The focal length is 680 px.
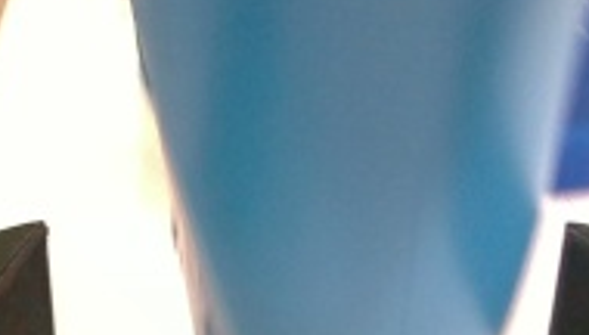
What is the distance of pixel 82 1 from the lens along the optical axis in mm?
414

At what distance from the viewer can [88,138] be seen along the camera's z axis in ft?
1.086

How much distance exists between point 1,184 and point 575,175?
10.13 inches

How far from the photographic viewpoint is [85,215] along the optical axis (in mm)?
296

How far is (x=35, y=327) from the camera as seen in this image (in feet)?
0.332

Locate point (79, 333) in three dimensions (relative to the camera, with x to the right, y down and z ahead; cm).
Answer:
(-8.5, 6.5, 25.4)

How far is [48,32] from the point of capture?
15.26 inches

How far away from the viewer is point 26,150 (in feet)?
1.048

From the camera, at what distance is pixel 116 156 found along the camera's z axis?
324 millimetres

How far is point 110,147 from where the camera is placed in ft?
1.077

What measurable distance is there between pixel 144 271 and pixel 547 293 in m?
0.178

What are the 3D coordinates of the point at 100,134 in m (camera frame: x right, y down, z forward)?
(-0.097, -0.016, 0.333)

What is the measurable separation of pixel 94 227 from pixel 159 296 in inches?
1.84

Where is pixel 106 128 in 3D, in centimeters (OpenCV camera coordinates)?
(-9.5, -2.0, 33.7)

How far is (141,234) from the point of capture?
0.293m
